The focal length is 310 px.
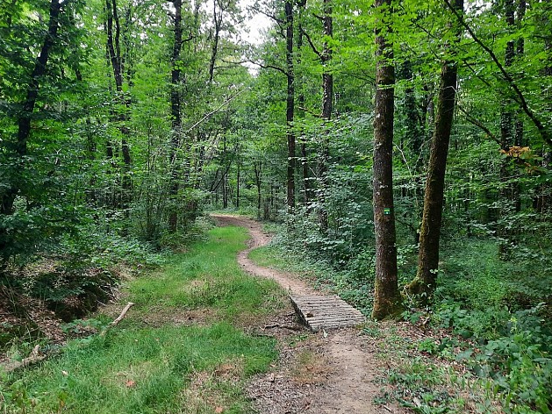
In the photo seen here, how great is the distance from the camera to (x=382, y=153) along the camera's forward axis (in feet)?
20.1

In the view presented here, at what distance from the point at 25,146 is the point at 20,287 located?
9.71 ft

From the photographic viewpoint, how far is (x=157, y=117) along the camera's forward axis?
13.5 m

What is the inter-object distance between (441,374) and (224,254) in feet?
34.9

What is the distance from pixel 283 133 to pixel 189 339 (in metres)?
10.0

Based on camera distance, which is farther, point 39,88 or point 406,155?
point 406,155

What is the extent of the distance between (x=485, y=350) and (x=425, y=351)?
829 millimetres

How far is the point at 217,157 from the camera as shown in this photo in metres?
27.0

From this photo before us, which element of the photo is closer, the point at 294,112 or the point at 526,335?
the point at 526,335

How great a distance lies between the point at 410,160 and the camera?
9875 mm

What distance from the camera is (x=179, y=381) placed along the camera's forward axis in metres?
3.93

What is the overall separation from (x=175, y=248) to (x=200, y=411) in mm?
11377

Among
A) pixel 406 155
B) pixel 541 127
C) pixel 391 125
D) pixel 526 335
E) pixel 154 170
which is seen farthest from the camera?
pixel 154 170

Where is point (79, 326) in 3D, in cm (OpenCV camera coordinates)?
(-404, 246, 618)

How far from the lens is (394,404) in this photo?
3410 millimetres

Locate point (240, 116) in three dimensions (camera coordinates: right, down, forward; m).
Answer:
(-2.36, -5.95, 19.97)

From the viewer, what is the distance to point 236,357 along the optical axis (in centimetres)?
477

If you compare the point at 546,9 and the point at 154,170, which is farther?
the point at 154,170

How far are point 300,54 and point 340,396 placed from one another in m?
13.8

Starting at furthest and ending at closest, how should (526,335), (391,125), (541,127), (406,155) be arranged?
(406,155), (391,125), (541,127), (526,335)

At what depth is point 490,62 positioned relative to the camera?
5119mm

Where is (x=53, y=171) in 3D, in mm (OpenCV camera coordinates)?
(-4958, -791, 6695)

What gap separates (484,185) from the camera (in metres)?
7.07
